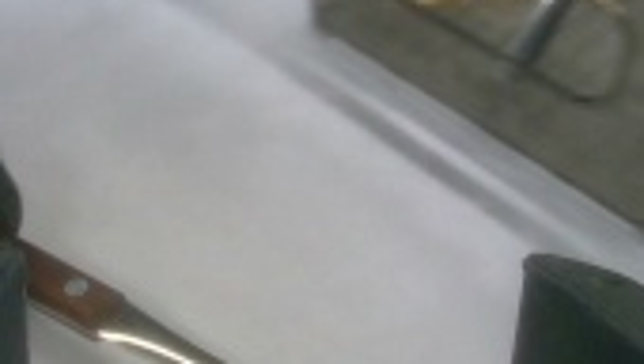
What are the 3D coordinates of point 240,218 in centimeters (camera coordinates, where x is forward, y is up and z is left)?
(24.6, -1.1, 2.5)

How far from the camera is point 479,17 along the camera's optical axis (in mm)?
252

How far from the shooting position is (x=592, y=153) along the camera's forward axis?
241 millimetres

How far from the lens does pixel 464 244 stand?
241 millimetres

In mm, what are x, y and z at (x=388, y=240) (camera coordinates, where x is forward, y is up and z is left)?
(241, -17, -18)

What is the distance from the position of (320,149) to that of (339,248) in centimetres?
4.0

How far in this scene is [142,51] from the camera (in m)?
0.299

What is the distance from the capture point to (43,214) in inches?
9.65

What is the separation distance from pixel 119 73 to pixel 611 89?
0.160 m

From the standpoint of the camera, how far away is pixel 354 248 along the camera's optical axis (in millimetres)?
239

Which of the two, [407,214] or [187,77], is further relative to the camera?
[187,77]

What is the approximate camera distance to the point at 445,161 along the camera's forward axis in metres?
0.263

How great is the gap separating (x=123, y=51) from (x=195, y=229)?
3.58 inches

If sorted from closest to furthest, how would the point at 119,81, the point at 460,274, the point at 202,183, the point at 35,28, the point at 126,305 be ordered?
the point at 126,305
the point at 460,274
the point at 202,183
the point at 119,81
the point at 35,28

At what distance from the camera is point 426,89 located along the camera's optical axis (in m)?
0.279

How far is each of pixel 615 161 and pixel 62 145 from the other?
6.54 inches

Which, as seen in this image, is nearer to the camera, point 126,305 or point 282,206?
point 126,305

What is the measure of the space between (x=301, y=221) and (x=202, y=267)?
0.107 feet

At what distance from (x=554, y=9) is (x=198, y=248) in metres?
0.117

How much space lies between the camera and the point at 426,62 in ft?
0.894

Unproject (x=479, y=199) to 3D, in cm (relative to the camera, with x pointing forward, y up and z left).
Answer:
(25.2, -0.6, -4.5)

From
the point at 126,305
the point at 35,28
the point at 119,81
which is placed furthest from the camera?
the point at 35,28
